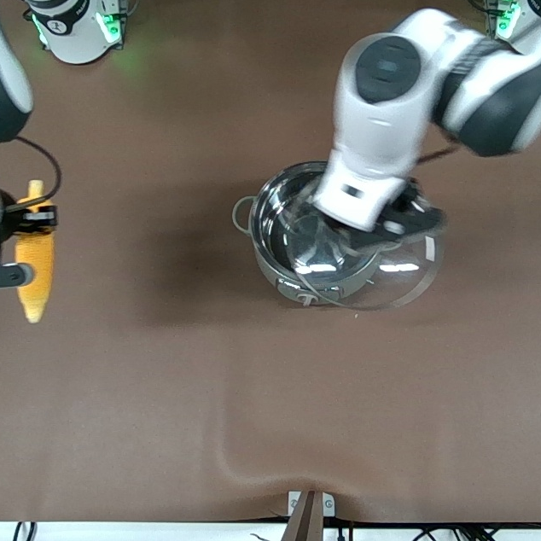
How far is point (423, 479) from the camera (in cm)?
96.4
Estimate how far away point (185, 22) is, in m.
1.311
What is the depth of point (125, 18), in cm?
131.7
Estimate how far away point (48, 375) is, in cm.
104.4
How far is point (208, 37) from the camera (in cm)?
129.2
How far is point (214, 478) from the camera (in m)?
0.968
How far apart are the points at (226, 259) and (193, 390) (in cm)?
25.4
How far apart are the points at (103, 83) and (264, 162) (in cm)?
42.0
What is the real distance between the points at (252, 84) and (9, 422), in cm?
82.3
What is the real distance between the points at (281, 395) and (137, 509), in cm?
30.7
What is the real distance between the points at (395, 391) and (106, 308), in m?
0.569
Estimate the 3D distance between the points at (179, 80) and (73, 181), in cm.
32.1
